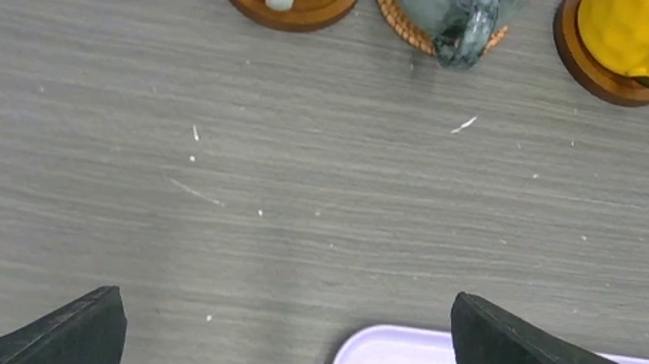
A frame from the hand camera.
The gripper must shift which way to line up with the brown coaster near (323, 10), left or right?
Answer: Easy: right.
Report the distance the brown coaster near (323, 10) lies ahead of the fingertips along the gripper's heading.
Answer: Around 28.4 cm to go.
